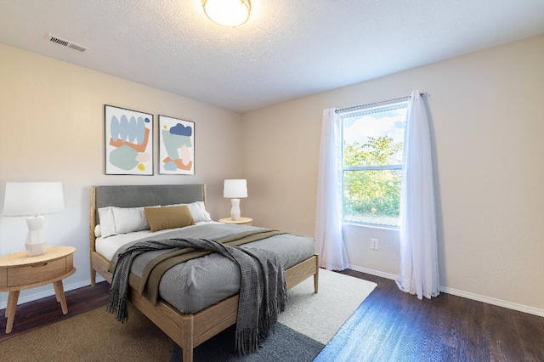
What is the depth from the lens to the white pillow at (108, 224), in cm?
283.4
